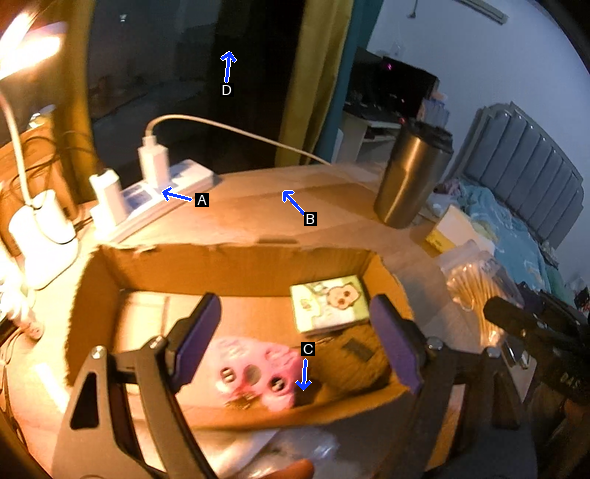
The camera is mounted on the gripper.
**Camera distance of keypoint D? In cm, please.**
About 53.9 cm.

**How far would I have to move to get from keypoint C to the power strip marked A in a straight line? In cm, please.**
About 28.9 cm.

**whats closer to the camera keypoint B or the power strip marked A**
The power strip marked A.

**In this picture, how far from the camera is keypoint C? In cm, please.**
About 15.8 cm.

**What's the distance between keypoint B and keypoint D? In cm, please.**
About 60.1 cm.

